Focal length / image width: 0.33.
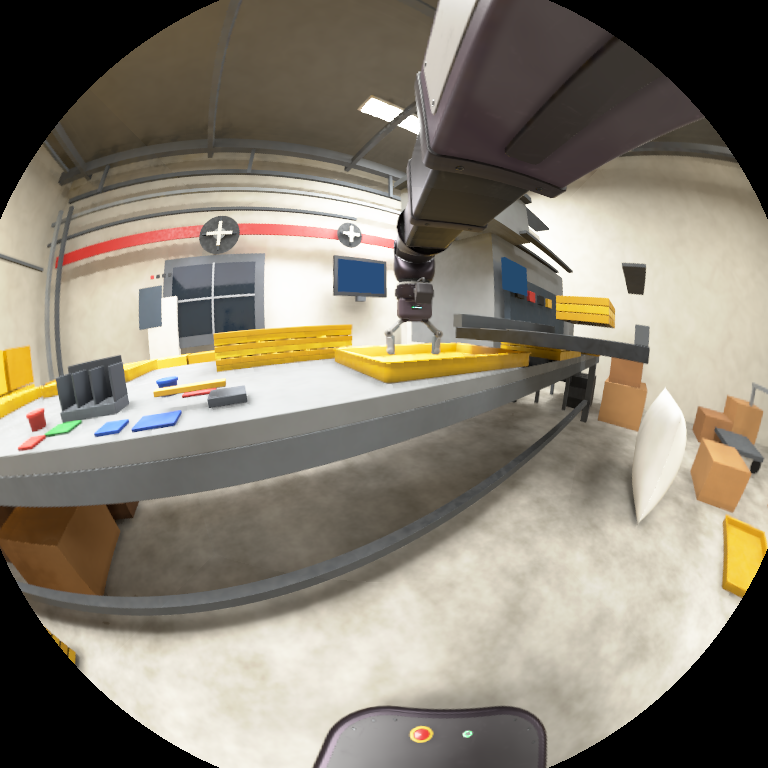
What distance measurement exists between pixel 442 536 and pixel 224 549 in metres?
1.112

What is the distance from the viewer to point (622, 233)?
2.210 metres

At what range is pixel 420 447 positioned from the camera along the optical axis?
2.074 meters

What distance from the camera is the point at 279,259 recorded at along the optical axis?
344.8 centimetres

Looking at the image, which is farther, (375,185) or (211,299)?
(375,185)

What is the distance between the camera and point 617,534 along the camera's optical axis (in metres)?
0.778

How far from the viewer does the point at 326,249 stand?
3834mm

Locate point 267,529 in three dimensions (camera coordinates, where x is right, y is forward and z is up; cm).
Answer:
(-62.2, 109.0, -77.7)

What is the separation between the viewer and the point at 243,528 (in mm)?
1063

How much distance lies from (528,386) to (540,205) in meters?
4.777

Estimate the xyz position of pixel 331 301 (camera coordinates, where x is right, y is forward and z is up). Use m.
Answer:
(-0.900, 4.100, 1.415)

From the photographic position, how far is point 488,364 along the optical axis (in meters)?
0.822

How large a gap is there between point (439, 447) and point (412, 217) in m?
2.036

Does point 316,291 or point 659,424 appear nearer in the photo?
point 659,424

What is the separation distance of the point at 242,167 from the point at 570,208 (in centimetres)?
572.8

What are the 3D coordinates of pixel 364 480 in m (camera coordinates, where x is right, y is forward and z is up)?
(-0.132, 1.611, -0.651)

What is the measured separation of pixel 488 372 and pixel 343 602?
1043 mm

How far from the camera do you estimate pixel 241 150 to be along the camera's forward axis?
85.49 inches

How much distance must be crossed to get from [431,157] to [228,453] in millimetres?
491

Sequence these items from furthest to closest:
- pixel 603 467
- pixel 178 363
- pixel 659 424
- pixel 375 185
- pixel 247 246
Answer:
pixel 375 185 → pixel 247 246 → pixel 178 363 → pixel 603 467 → pixel 659 424

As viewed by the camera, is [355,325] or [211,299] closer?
[211,299]

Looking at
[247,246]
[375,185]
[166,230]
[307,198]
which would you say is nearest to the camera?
[166,230]

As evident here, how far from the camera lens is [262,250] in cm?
325.9
